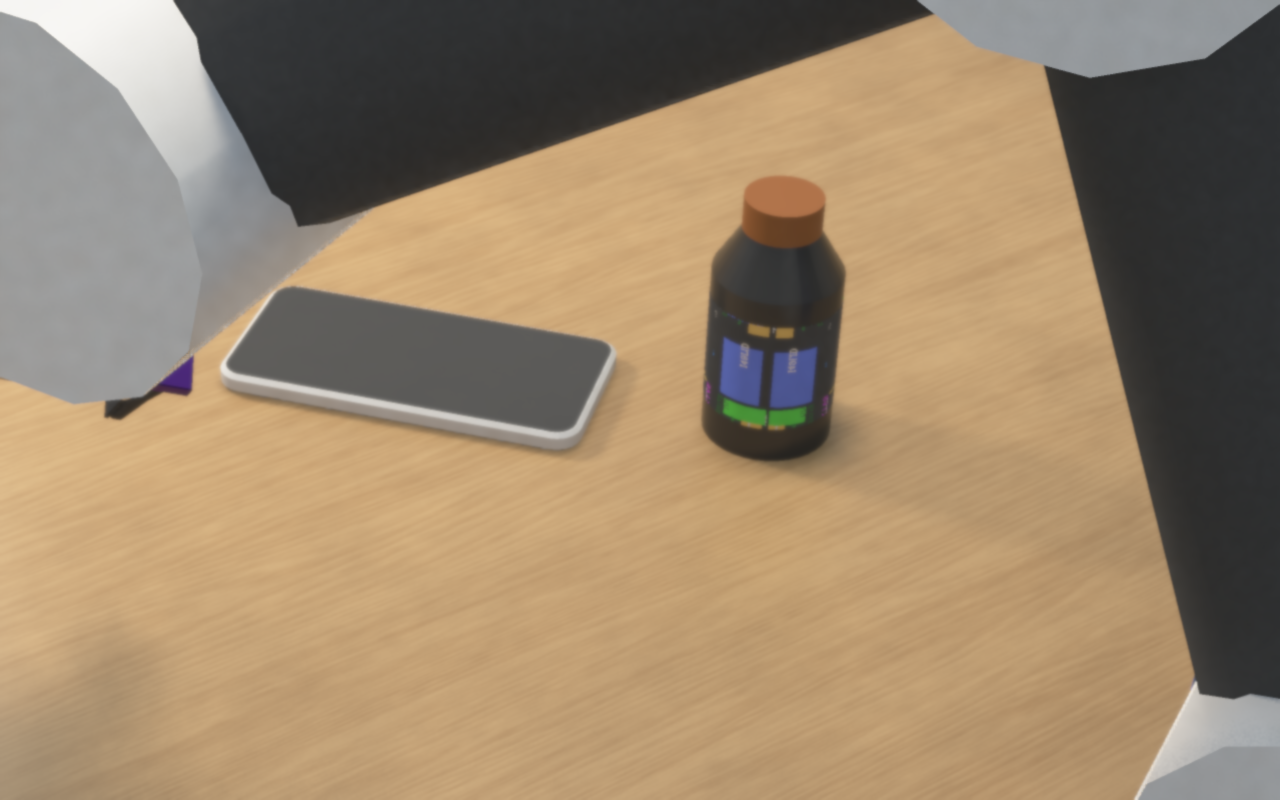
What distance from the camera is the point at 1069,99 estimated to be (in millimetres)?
535

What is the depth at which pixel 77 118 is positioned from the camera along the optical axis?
57.7 cm

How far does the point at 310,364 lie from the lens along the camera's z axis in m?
0.98

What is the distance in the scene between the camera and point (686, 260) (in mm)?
1075

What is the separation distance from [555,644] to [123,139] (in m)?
0.34

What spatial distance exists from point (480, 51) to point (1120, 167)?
0.14 meters

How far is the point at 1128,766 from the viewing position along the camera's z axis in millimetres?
828

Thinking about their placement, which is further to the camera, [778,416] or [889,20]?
[778,416]

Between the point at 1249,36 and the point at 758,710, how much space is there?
0.39 m

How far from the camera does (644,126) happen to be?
46.05 inches

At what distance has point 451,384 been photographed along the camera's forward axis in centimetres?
97.7

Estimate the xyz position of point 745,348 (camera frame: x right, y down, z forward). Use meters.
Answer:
(0.039, -0.019, 0.932)

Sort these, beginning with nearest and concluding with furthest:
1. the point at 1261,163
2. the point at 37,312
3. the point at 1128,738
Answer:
the point at 1261,163 → the point at 37,312 → the point at 1128,738

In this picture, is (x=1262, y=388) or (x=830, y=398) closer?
(x=1262, y=388)

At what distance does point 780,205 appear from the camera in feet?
3.00

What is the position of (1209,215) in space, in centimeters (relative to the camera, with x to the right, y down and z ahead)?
(11.8, -3.8, 52.1)

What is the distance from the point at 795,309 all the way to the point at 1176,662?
18.5 centimetres
